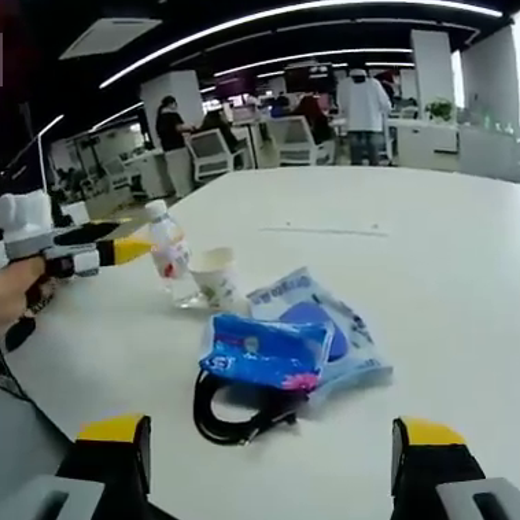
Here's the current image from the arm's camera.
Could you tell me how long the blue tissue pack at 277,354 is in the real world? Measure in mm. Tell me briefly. Measured end to end, the blue tissue pack at 277,354 is approximately 134 millimetres.
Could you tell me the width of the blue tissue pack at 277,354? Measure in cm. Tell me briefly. The real-world width of the blue tissue pack at 277,354 is close to 7.0 centimetres.
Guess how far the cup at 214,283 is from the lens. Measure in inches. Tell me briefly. The camera sees the cup at 214,283 at a depth of 15.8 inches.
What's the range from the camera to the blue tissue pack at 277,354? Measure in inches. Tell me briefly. From the viewpoint of this photo, the blue tissue pack at 277,354 is 12.1 inches away.
